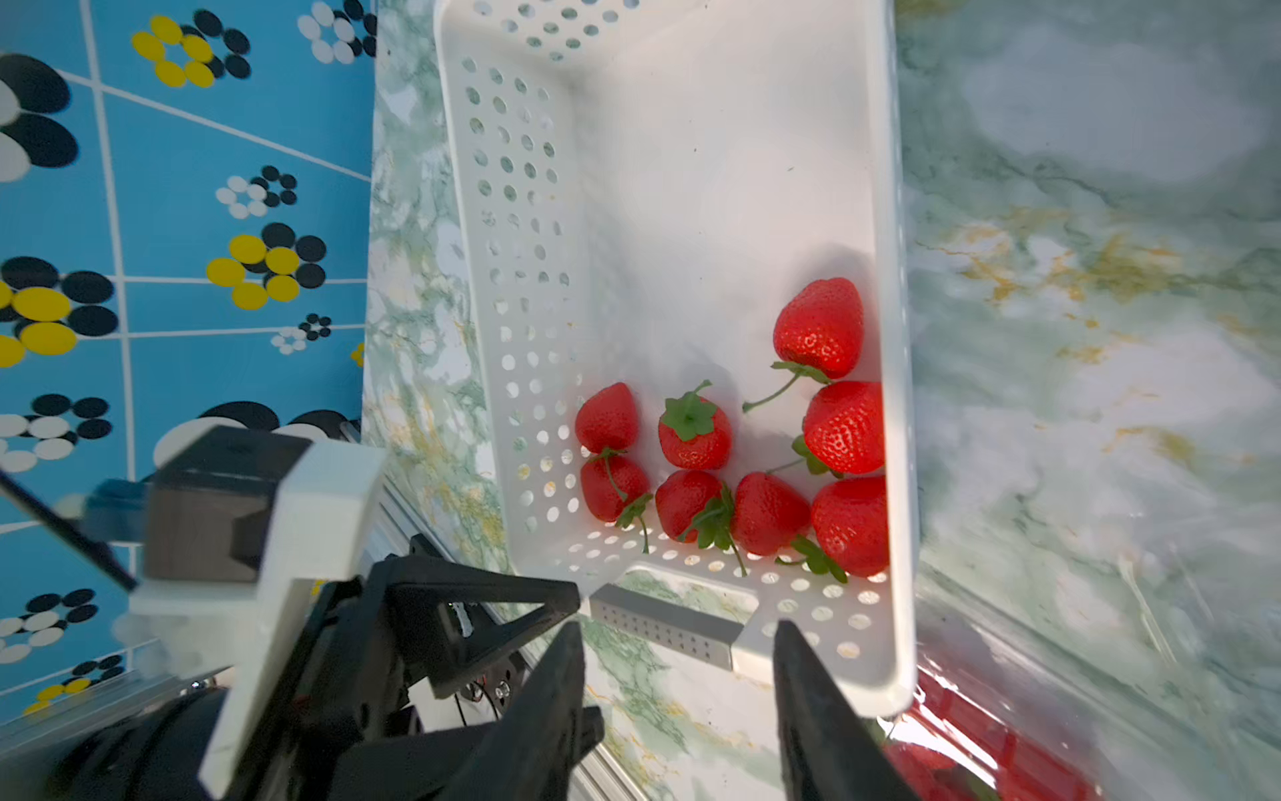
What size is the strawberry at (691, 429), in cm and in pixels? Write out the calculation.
Physical size ≈ 4.0 cm
Opposite edges: (677, 399), (711, 469)
Size in the image = √((711 − 677)² + (469 − 399)²) = 78 px
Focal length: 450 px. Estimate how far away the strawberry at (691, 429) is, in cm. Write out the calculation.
Distance from the camera = focal length × physical size / size in the image = 450 × 4.0 / 78 = 23.1 cm
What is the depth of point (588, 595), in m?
0.225
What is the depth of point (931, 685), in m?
0.206
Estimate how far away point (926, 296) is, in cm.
19.0
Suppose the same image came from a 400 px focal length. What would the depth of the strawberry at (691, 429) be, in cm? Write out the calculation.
Distance from the camera = focal length × physical size / size in the image = 400 × 4.0 / 78 = 20.5 cm
